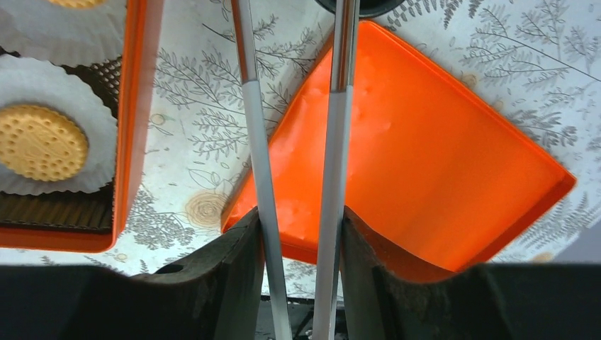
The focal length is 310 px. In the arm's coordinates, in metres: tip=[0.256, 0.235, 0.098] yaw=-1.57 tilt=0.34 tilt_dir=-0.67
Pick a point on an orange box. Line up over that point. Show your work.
Orange box: pixel (30, 231)
Spot straight below the gripper: (301, 211)
Gap right in the image: about -0.151 m
Gap up in the image: about -0.027 m
Image right, in the arm's axes = (cos(yaw), sin(yaw)) = (cos(-1.57), sin(-1.57)) = (0.001, -1.000)
Image up, in the arm's axes = (-sin(yaw), cos(yaw)) = (1.000, 0.001)
Move = gap right * image right + gap up * image up = -0.151 * (0.001, -1.000) + (-0.027) * (1.000, 0.001) = (-0.027, 0.151) m
Goal = tip + move = (0.256, 0.235) + (-0.027, 0.151) = (0.229, 0.386) m
Length of the move = sqrt((-0.027)^2 + 0.151^2) = 0.153 m
Already lined up (within 0.02 m)? 0.153 >= 0.02, so no
